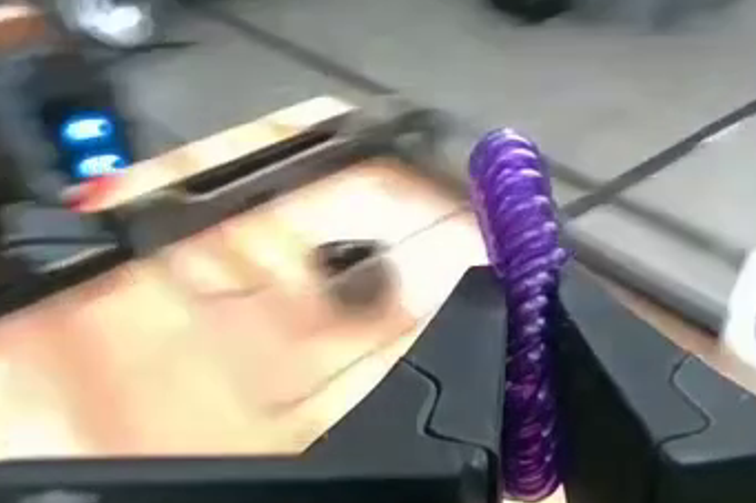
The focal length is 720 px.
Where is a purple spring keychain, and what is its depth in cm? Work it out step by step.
Pixel: (515, 267)
Edge pixels: (508, 130), (547, 496)
Size in pixels = √((547 − 508)² + (496 − 130)²) = 368 px
Real size ≈ 5.3 cm
Distance from the camera = focal length × real size ÷ size in pixels = 720 × 5.3 ÷ 368 = 10.4 cm
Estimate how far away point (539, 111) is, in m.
2.92
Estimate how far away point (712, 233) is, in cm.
210.3
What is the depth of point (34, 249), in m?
0.62
